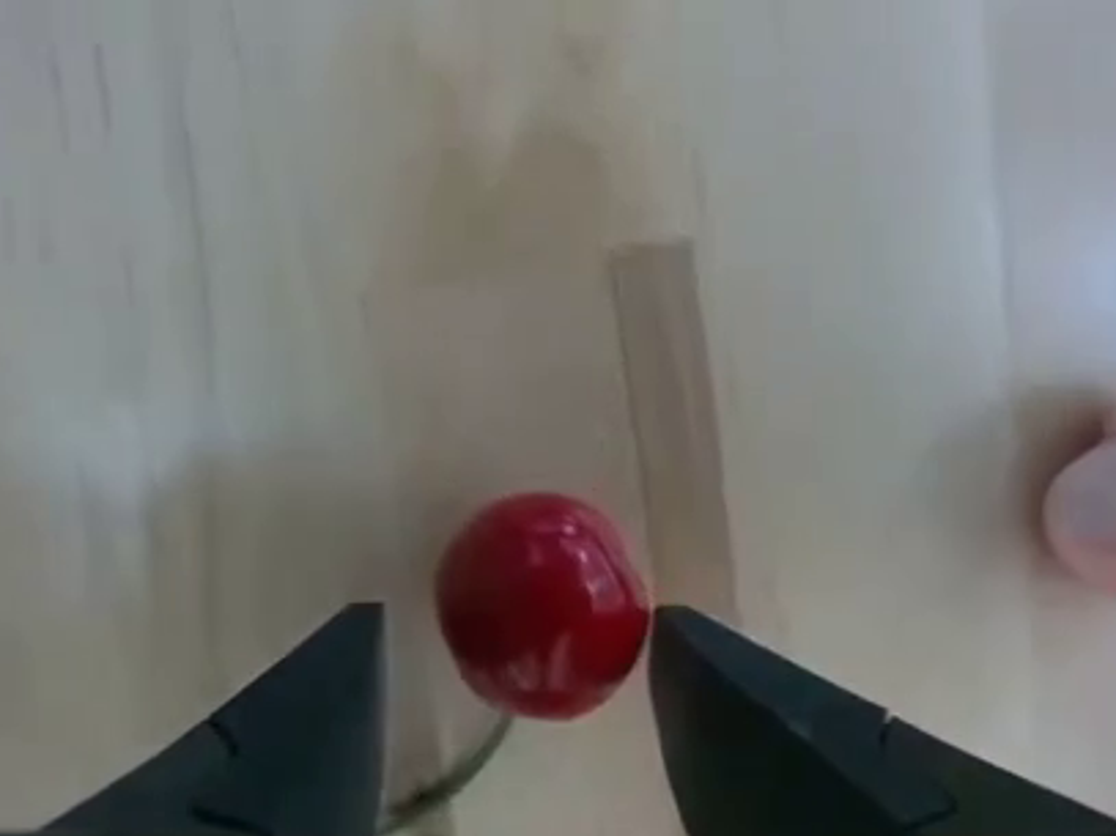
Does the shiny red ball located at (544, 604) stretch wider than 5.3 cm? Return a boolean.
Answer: False
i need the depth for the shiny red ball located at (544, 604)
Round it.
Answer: Roughly 4 in.
